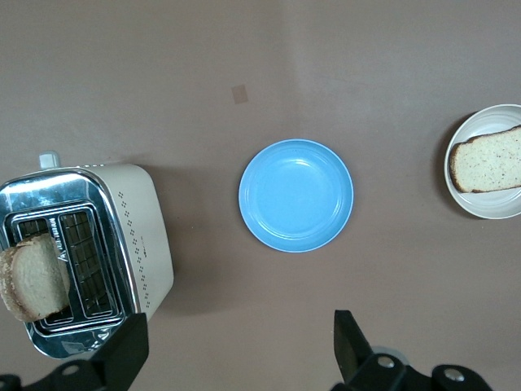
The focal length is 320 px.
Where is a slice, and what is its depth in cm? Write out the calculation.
Pixel: (35, 283)
Endpoints: (16, 245), (50, 313)
Apparent size = sqrt((50 - 16)^2 + (313 - 245)^2) = 76 px
True size ≈ 9.5 cm
Depth = focal length * true size / apparent size = 320 * 9.5 / 76 = 40.0 cm
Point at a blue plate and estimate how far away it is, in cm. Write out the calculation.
Pixel: (295, 189)
Endpoints: (238, 195), (352, 195)
Apparent size = 352 - 238 = 114 px
True size ≈ 19.8 cm
Depth = focal length * true size / apparent size = 320 * 19.8 / 114 = 55.6 cm
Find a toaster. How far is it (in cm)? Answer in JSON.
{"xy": [100, 211], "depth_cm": 38.8}
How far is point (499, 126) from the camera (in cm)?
54.5
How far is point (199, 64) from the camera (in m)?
0.54
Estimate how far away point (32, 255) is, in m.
0.38
